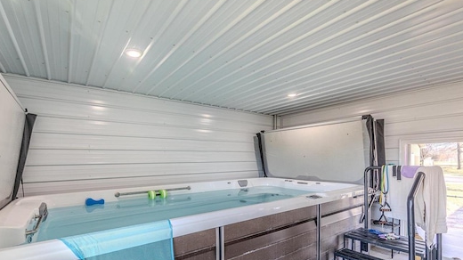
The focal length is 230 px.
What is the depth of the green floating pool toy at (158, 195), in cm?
325.8
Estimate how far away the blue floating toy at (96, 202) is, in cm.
279.2
